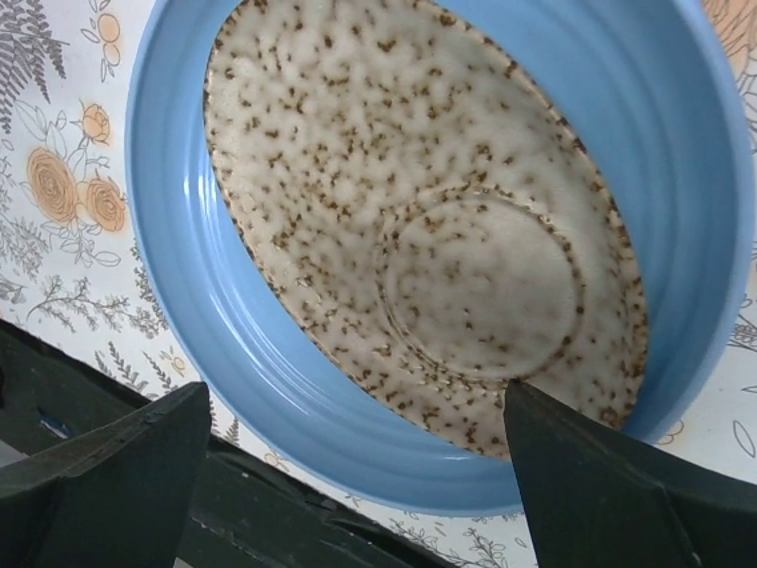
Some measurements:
Prompt: In this wrist-cam shot, is the blue plate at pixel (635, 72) right of the fingers? Return a boolean.
Response: True

Prompt: Distance from the jaw tips to the blue plate along the approach axis? Tell me briefly.
Response: 4.6 centimeters or so.

